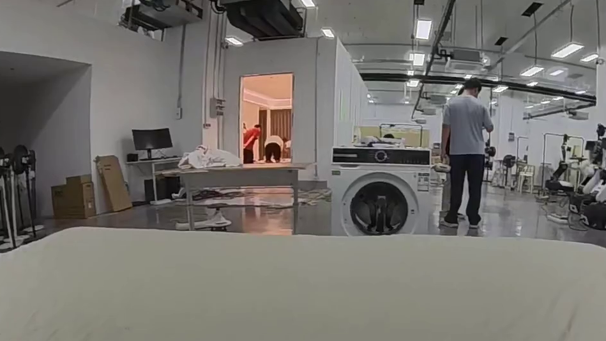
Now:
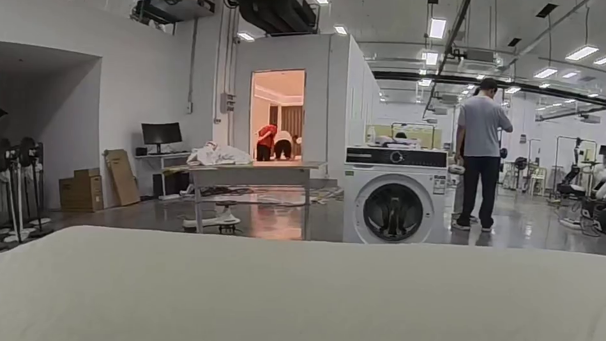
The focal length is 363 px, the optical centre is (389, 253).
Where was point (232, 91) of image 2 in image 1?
[221, 96]
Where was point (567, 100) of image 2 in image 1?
[554, 97]
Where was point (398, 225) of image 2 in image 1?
[385, 223]
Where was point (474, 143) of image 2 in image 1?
[459, 141]
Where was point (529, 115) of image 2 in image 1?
[517, 113]
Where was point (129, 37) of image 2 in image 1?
[119, 44]
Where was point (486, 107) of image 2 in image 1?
[470, 106]
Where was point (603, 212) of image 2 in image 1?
[590, 206]
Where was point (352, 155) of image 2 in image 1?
[338, 155]
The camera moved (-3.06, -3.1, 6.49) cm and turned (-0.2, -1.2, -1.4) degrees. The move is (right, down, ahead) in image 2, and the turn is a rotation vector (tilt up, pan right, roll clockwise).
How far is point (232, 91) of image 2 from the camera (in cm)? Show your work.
Match in image 1: (221, 96)
Lens distortion: too large to triangulate
Depth by eye ≈ 630.0 cm
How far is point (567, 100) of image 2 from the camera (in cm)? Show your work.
Match in image 1: (554, 97)
Lens distortion: too large to triangulate
Depth by eye ≈ 727.1 cm
